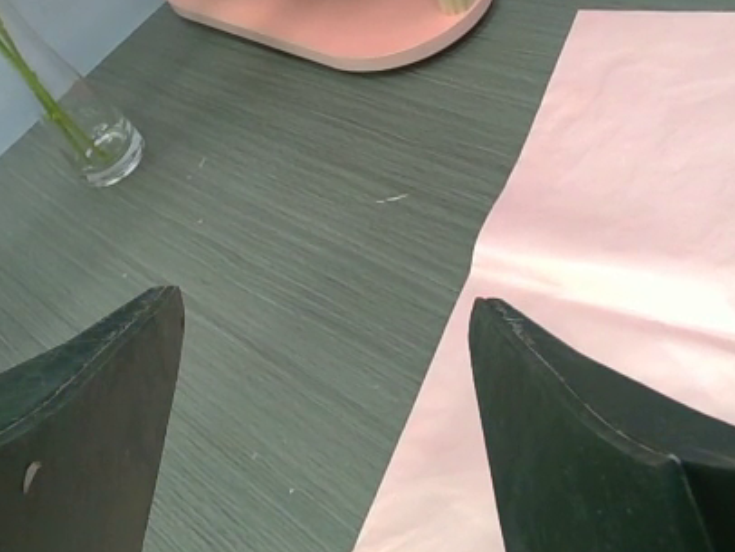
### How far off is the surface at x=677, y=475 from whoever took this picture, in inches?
approx. 2.5 in

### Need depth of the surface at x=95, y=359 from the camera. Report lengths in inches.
approx. 4.0 in

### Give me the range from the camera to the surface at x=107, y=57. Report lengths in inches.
approx. 29.4 in

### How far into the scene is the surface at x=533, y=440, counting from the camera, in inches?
approx. 4.2 in

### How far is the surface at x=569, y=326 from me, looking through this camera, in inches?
approx. 16.4 in

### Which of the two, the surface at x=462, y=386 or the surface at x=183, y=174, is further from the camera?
the surface at x=183, y=174

